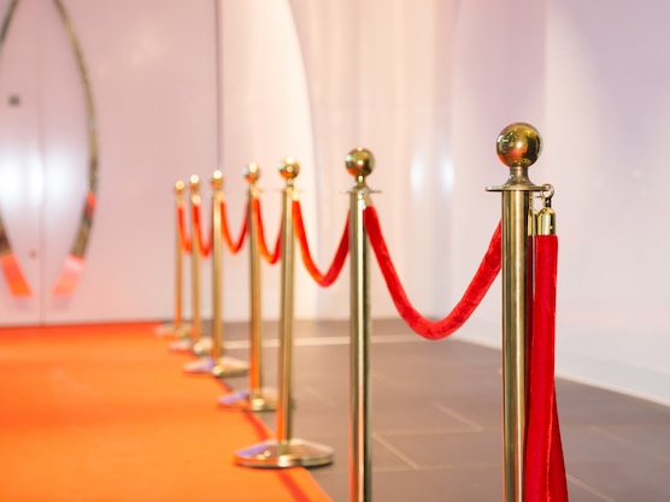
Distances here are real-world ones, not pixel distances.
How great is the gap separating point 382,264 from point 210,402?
9.37 ft

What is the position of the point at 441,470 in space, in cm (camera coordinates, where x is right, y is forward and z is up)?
(41, 428, -84)

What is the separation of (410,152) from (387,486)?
688cm

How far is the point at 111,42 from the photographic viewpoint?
11.0 m

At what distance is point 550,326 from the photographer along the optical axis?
2239 mm

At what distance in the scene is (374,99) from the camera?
10.6m

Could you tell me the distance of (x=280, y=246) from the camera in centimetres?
510

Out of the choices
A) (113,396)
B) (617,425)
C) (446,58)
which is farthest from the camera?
(446,58)

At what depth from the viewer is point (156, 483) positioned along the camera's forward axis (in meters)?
4.14

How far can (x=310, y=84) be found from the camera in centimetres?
1052

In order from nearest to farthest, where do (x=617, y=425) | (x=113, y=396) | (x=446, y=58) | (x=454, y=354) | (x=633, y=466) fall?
(x=633, y=466)
(x=617, y=425)
(x=113, y=396)
(x=454, y=354)
(x=446, y=58)

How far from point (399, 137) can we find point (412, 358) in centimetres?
327

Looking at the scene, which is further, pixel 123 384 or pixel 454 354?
pixel 454 354

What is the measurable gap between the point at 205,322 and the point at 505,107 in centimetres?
395

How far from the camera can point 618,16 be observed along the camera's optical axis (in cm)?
628

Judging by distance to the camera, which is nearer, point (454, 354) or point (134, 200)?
point (454, 354)

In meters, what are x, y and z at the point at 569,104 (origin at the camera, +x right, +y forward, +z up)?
(1.43, 6.85, 0.90)

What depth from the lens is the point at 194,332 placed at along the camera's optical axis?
871 cm

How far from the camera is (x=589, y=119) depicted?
21.7 feet

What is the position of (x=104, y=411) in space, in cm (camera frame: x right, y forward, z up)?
(-120, 582, -83)

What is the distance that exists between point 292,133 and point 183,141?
3.59 ft

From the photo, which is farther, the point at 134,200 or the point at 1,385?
the point at 134,200

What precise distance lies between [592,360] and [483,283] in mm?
4354
